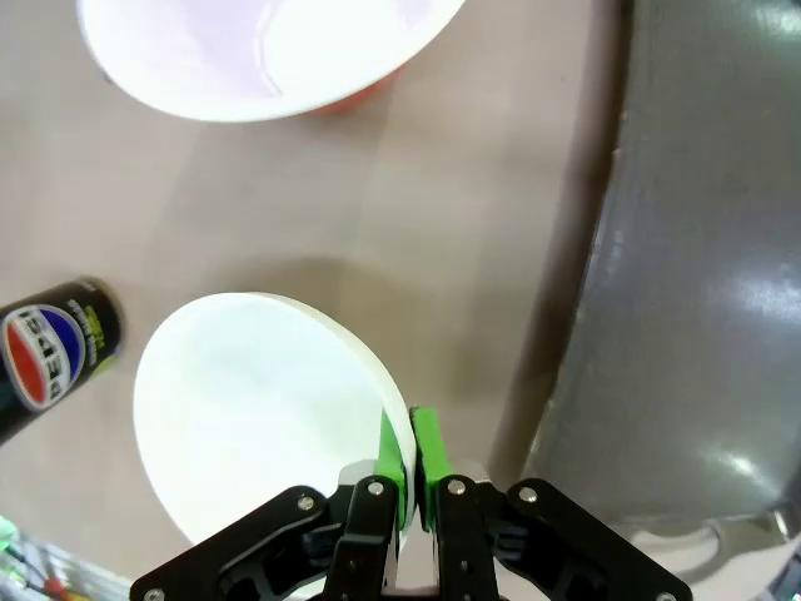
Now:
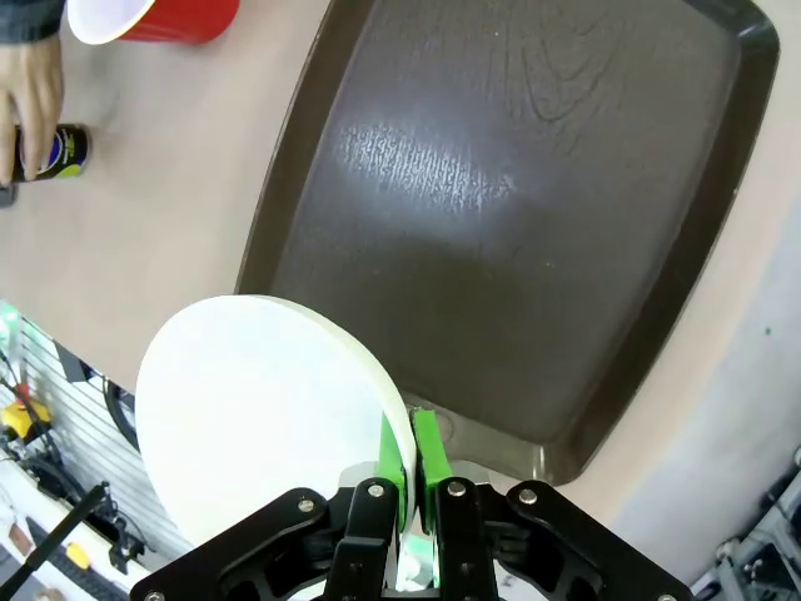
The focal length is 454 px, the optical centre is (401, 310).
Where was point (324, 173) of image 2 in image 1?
[608, 316]
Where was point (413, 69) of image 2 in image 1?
[701, 158]
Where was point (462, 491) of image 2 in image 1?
on the gripper
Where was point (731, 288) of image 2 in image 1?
out of view
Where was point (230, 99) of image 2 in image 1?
[431, 214]
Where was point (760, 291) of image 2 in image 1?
hidden
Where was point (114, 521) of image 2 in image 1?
out of view
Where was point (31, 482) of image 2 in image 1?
out of view
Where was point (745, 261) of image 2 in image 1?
out of view
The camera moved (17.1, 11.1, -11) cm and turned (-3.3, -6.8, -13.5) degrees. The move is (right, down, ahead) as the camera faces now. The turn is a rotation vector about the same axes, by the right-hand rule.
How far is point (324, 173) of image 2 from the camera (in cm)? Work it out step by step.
Same point in image 1: (608, 316)
Lens distortion: too large to triangulate
Estimated depth ≈ 29.8 cm
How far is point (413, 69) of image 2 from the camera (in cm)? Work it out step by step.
Same point in image 1: (701, 158)
Lens distortion: too large to triangulate
Estimated depth ≈ 26.5 cm
